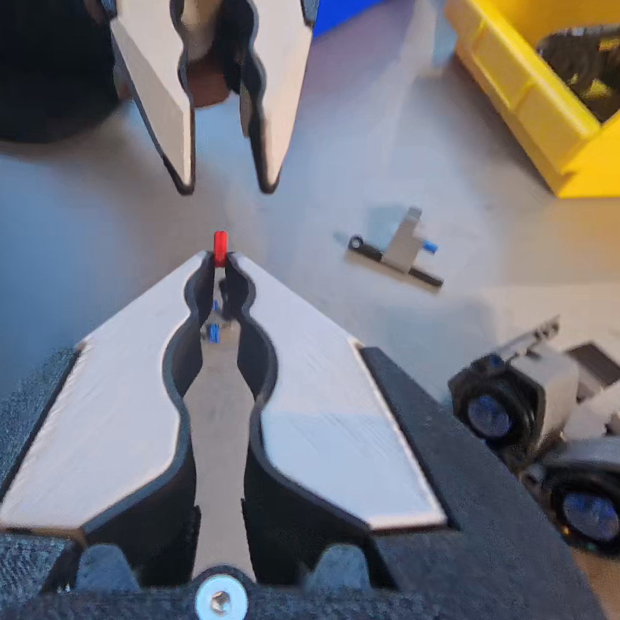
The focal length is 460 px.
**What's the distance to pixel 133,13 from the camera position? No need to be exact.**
Depth: 15 cm.

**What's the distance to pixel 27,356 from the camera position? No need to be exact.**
Depth: 20 cm.

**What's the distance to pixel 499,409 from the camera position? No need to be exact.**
Depth: 20 cm.

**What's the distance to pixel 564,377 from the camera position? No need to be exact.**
Depth: 20 cm.

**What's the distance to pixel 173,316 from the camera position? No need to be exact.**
Depth: 10 cm.

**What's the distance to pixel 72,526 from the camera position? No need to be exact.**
Depth: 6 cm.

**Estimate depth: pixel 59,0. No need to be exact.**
25 cm or so.

